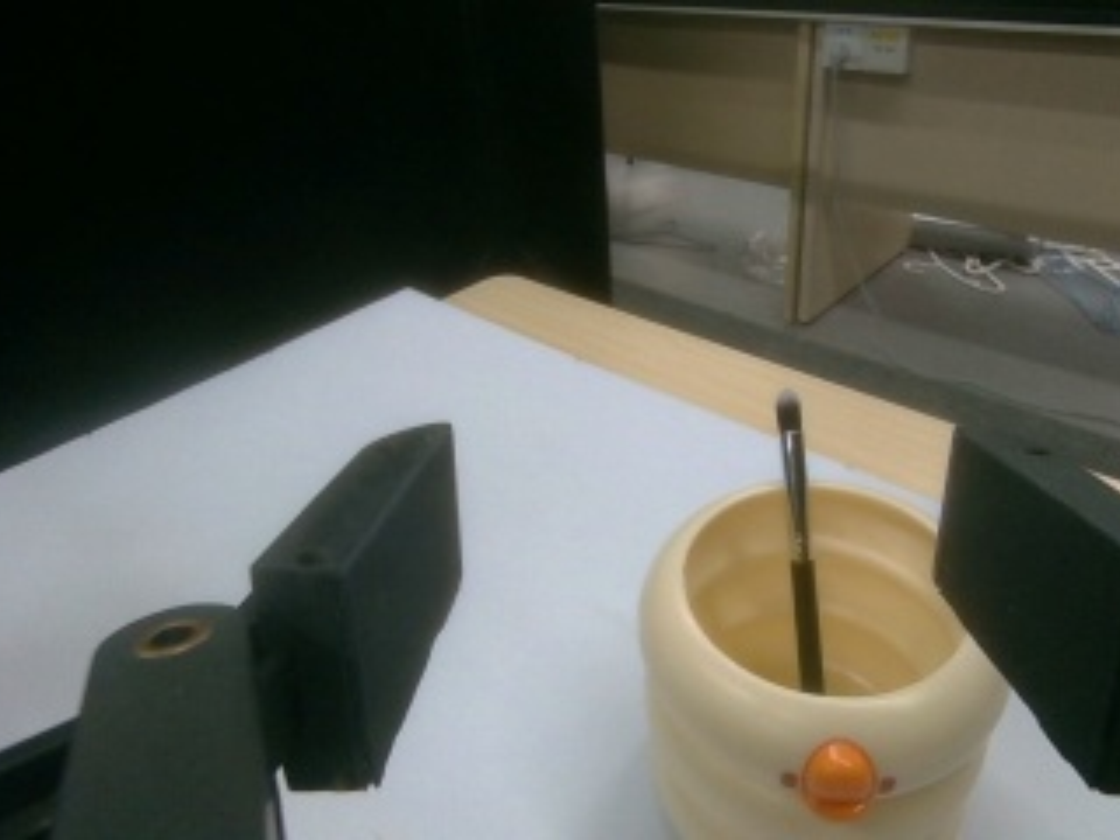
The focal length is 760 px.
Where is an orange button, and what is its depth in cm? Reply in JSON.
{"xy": [838, 778], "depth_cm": 17.6}
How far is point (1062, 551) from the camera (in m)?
0.077
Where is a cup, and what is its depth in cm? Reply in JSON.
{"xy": [782, 761], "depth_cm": 18.2}
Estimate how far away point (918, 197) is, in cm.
157.4
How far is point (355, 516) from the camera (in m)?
0.075
